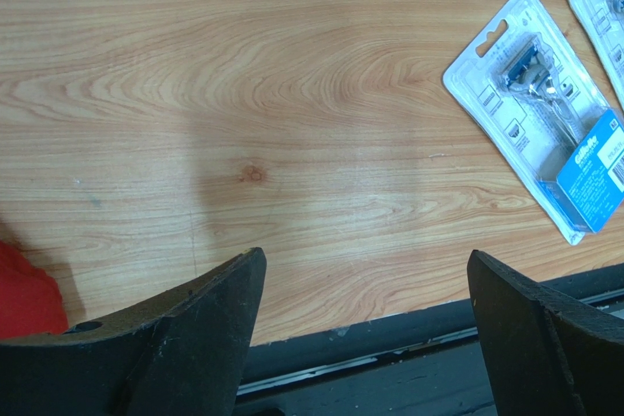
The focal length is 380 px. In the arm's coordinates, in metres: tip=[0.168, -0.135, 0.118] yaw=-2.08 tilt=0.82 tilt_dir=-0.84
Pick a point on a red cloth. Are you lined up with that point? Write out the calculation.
Red cloth: at (28, 301)
Spot straight below the gripper: (313, 222)
Offset right in the picture: about -0.149 m
Offset up in the picture: about -0.032 m
Picture right, in the arm's axes = (cos(yaw), sin(yaw)) = (cos(-2.08), sin(-2.08)) = (-0.487, -0.873)
Picture up, in the arm's axes = (-sin(yaw), cos(yaw)) = (0.873, -0.487)
Move = offset right * picture right + offset up * picture up = -0.149 * (-0.487, -0.873) + (-0.032) * (0.873, -0.487) = (0.045, 0.146) m
New position = tip + move = (0.168, -0.135) + (0.045, 0.146) = (0.213, 0.011) m
Distance to move = sqrt(0.045^2 + 0.146^2) = 0.153 m
Lined up (within 0.02 m)? 0.153 >= 0.02, so no
